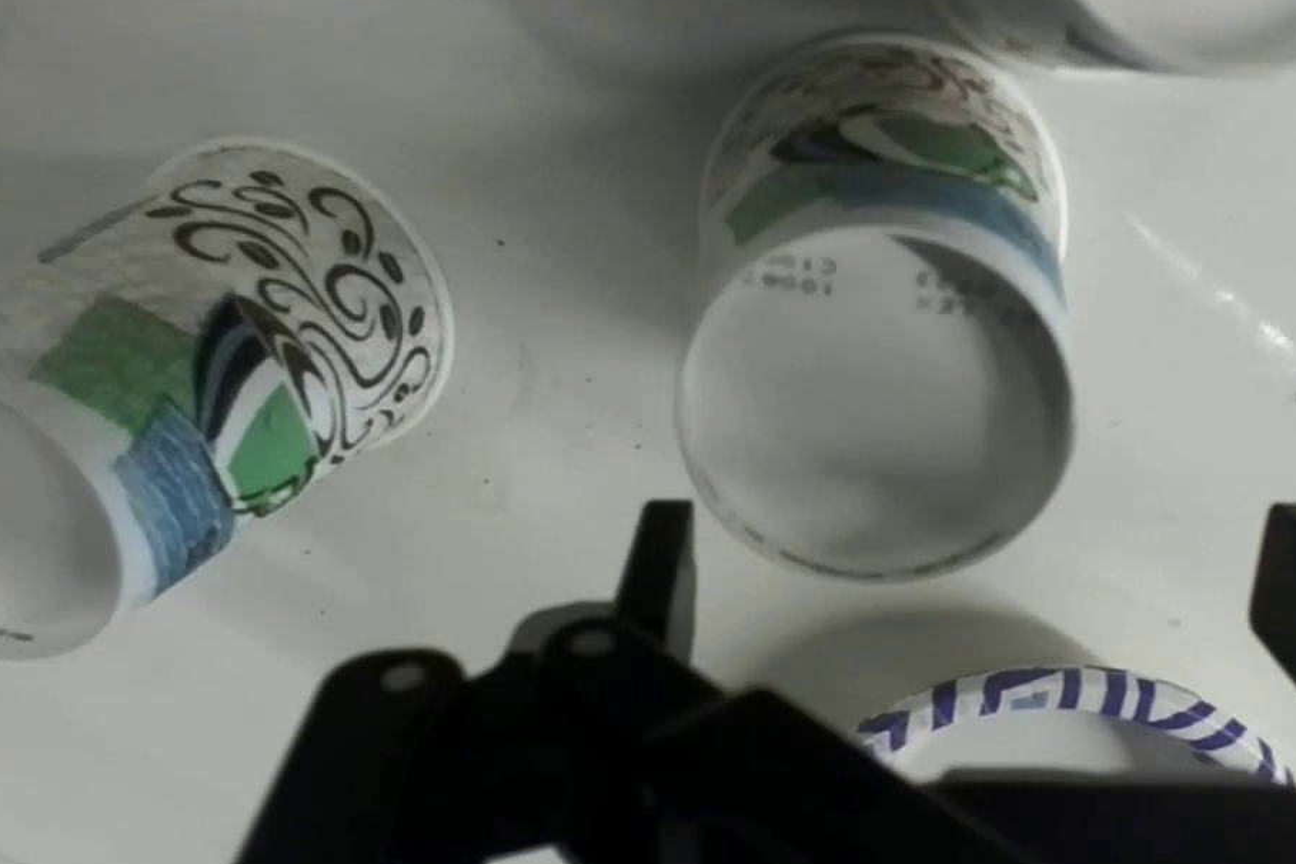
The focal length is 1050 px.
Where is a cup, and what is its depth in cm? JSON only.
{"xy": [99, 416], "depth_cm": 17.7}
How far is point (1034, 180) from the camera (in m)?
0.20
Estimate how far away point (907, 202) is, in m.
0.15
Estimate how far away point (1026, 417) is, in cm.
15.5
